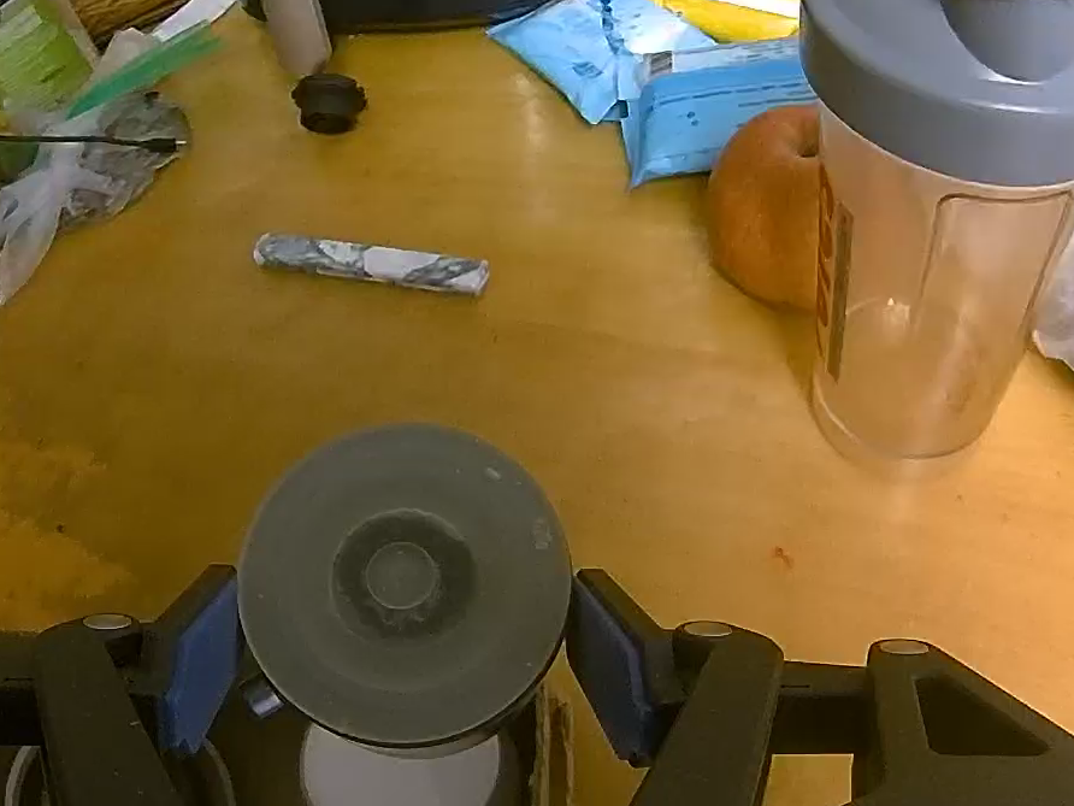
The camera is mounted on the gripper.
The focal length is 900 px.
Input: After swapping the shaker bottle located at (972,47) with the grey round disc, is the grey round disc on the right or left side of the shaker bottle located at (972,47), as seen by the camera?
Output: Right
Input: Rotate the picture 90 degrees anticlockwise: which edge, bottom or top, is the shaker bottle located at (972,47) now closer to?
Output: Top
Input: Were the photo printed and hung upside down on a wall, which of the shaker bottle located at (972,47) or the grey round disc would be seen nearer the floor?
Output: The shaker bottle
